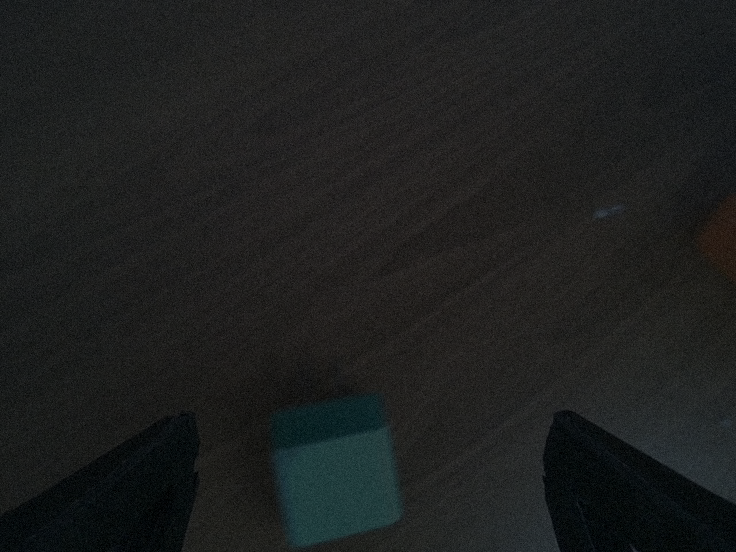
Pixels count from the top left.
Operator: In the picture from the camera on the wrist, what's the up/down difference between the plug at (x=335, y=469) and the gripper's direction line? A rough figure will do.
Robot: 5 centimeters down
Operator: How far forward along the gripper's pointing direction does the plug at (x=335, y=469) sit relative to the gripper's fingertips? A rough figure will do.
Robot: roughly 4 centimeters
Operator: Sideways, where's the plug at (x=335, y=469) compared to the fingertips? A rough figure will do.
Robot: 1 centimeter left
